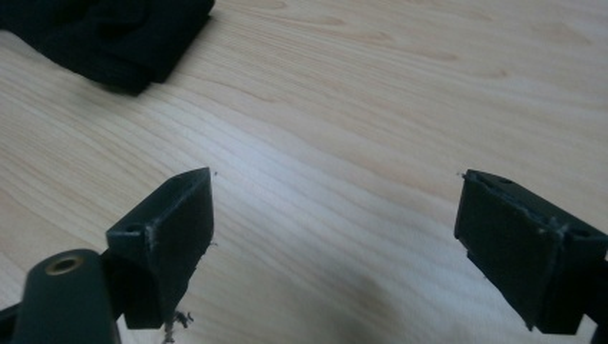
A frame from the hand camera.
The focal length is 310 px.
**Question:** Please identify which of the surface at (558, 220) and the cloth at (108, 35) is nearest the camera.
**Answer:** surface at (558, 220)

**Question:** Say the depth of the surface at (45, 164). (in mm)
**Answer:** 167

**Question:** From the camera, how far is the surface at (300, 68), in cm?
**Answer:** 20.6

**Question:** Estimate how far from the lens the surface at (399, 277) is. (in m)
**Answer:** 0.134

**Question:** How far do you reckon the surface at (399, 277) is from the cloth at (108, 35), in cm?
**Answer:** 21.9

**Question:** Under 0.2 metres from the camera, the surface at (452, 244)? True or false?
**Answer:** True.

